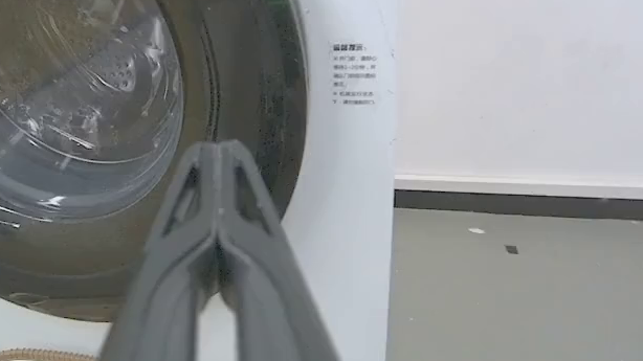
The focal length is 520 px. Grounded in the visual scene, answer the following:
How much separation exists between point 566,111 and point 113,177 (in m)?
0.732

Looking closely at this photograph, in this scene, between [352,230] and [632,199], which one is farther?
[632,199]

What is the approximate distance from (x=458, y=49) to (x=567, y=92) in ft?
0.595

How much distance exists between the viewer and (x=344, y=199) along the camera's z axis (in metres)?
0.421

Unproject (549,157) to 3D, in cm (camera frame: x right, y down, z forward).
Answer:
(37.2, -4.2, 94.6)

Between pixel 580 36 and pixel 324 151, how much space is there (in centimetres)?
61.2

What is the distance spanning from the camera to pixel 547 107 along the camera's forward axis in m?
0.899

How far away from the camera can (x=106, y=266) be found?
45.4cm

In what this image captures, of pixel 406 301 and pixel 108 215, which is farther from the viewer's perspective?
pixel 406 301

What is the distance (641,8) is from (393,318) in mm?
573

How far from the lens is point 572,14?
2.694ft

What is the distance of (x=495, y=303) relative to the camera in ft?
2.725

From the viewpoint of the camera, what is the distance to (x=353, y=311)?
485mm

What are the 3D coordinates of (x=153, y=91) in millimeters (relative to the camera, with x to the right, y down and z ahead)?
(-144, -76, 423)

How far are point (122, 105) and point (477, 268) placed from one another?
0.654 m

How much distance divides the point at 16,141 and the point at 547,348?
0.712m

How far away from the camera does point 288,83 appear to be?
33.3 cm

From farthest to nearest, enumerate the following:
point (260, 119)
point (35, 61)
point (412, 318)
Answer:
point (412, 318)
point (35, 61)
point (260, 119)

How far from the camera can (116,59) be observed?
1.351 feet

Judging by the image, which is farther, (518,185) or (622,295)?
(518,185)

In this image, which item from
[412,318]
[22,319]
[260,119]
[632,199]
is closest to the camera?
[260,119]

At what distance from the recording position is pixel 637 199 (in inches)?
38.26

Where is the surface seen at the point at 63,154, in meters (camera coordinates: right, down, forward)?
(-0.255, -0.024, 0.471)
